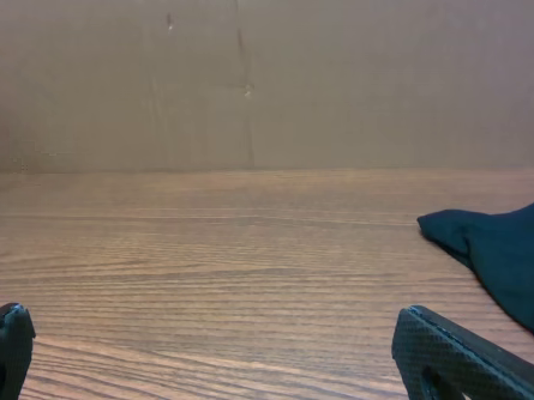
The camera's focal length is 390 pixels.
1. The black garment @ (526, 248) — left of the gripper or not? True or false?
False
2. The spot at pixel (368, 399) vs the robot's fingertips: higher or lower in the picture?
Lower
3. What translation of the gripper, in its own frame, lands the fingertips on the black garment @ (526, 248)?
Right: 11.2 in, then down: 5.1 in, then forward: 8.8 in
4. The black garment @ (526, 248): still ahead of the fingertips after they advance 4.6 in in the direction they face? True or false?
True
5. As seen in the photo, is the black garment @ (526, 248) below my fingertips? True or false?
False
